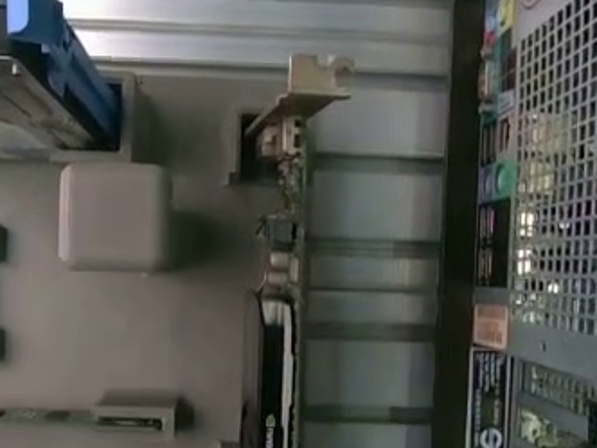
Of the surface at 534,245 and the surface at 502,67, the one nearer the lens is the surface at 534,245.
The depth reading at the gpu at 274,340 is 252 millimeters.
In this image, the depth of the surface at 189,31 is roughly 340 millimeters.
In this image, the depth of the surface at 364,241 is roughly 341 millimeters.
